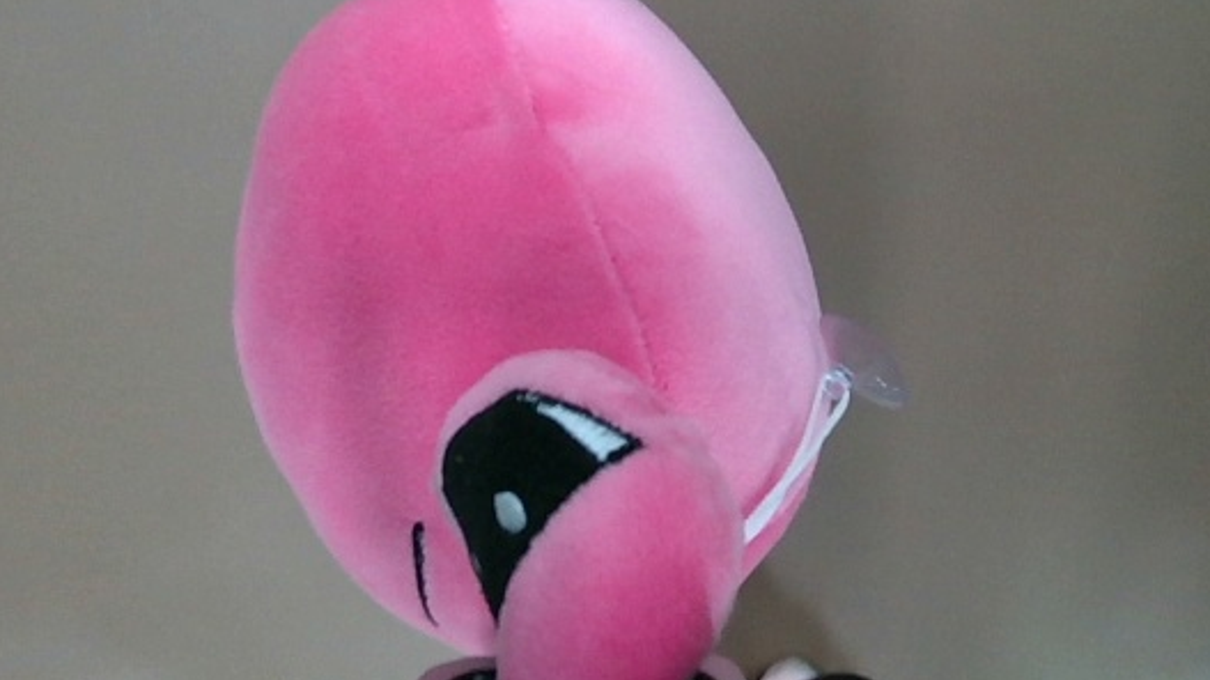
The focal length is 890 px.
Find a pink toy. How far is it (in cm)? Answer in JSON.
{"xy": [549, 398], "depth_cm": 13.9}
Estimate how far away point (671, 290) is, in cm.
15.5
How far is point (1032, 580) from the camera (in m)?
0.652
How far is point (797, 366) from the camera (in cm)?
17.1
